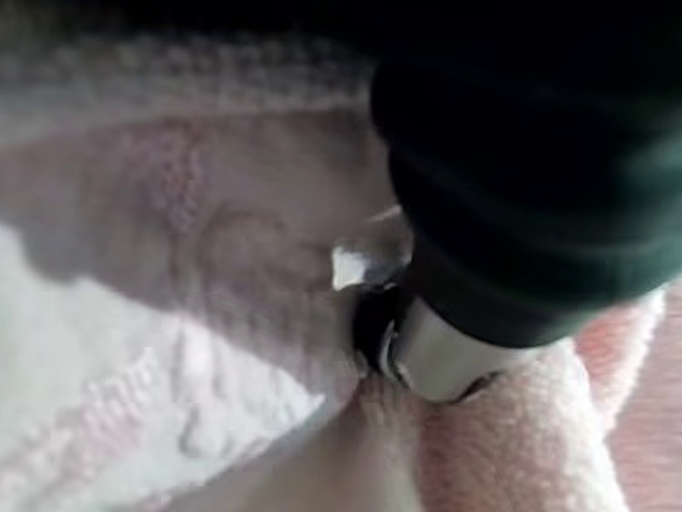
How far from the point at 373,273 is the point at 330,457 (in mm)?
53

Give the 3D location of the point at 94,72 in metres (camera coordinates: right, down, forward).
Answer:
(-0.044, -0.033, 0.094)

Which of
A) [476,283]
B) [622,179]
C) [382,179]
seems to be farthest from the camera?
[382,179]

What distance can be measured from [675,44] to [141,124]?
3.62 inches

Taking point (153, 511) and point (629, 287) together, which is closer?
point (629, 287)

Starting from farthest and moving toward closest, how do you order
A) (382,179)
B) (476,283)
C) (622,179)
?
(382,179)
(476,283)
(622,179)

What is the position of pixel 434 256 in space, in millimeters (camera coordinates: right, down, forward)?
(14, 0, 85)

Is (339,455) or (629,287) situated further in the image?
(339,455)

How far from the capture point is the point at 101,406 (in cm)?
11.6

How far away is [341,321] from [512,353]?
0.05 m

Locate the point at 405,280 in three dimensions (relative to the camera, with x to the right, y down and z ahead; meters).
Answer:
(0.012, 0.005, 0.105)

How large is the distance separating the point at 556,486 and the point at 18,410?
12.5 cm

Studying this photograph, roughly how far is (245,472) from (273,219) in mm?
67

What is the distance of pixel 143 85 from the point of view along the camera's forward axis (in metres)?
0.10

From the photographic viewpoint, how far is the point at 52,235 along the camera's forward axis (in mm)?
114

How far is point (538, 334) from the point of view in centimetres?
8.7

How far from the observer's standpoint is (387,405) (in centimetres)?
13.7

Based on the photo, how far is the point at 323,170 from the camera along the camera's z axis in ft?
0.39

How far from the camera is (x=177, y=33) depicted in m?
0.09

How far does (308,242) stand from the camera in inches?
4.96

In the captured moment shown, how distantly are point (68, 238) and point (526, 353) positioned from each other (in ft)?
0.32

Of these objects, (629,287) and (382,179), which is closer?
(629,287)

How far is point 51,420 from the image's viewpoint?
114 mm
